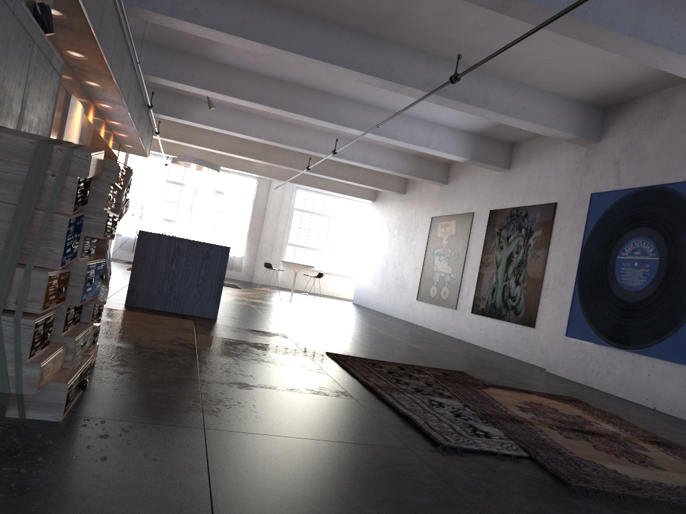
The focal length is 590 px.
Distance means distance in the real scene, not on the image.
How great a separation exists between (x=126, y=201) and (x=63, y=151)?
3.97ft

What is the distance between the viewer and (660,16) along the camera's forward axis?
5455 mm

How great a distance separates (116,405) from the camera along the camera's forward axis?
120 inches

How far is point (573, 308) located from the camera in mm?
8540

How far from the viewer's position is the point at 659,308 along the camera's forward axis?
703 centimetres

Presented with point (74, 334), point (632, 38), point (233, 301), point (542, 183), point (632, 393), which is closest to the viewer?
point (74, 334)

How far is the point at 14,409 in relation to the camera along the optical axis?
258cm

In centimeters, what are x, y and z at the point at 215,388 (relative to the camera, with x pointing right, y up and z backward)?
(-99, -77, -383)

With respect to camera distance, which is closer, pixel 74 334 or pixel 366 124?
pixel 74 334

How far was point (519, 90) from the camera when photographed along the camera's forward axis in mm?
8297

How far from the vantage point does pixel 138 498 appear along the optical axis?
201 cm

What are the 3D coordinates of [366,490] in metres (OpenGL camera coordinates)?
(-0.01, -0.93, -2.48)

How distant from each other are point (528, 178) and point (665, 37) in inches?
210

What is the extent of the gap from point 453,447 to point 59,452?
2.02 meters

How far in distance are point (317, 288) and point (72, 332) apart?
19.3 meters

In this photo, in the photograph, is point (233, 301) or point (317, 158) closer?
point (233, 301)

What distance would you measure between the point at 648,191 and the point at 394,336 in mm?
4495

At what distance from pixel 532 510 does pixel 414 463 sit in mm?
626

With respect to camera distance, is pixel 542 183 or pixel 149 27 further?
pixel 542 183

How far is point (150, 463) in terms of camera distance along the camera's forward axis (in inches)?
92.3

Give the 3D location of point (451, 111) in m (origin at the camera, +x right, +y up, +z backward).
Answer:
(1.43, 2.72, -10.17)

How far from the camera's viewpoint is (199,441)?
2722 mm

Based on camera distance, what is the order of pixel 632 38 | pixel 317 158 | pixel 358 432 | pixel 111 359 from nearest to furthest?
pixel 358 432, pixel 111 359, pixel 632 38, pixel 317 158
